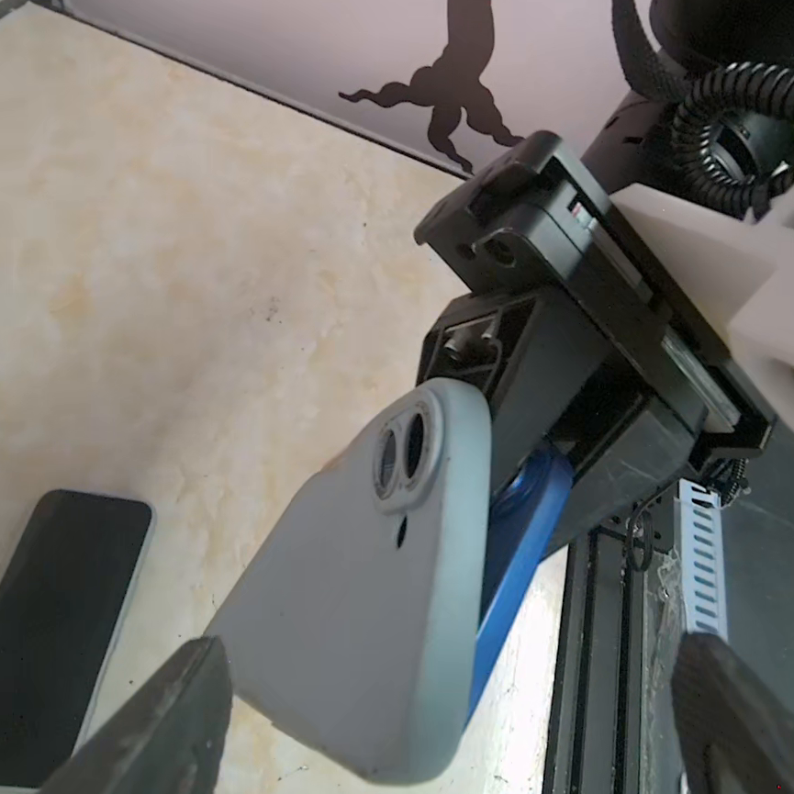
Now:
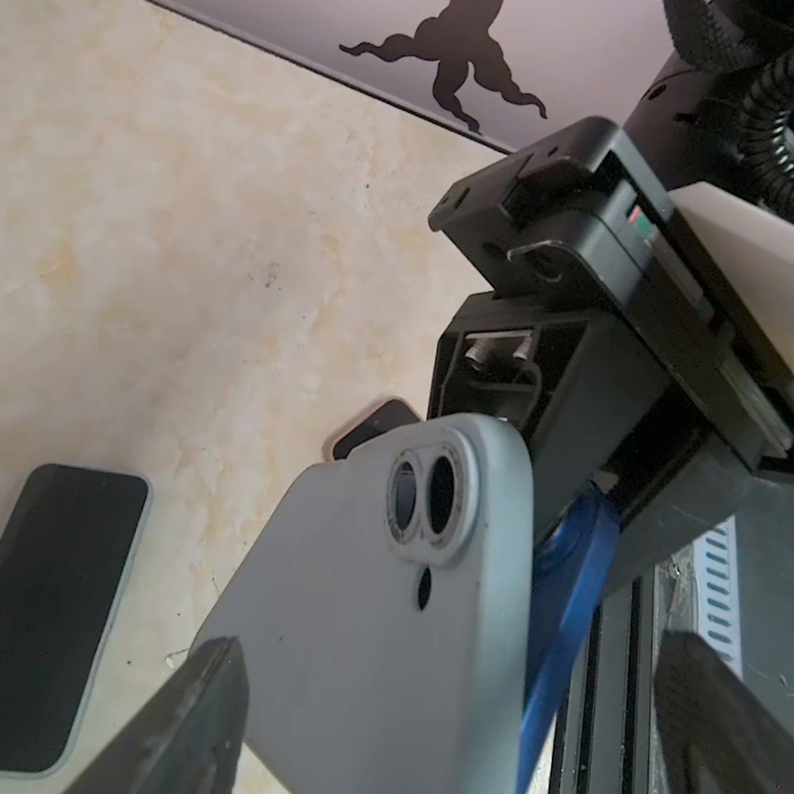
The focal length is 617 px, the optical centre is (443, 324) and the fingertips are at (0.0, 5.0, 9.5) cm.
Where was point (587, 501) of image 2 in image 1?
[543, 455]
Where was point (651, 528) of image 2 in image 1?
[602, 480]
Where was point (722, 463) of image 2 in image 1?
[664, 424]
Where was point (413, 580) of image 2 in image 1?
[394, 530]
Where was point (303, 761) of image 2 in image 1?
[292, 693]
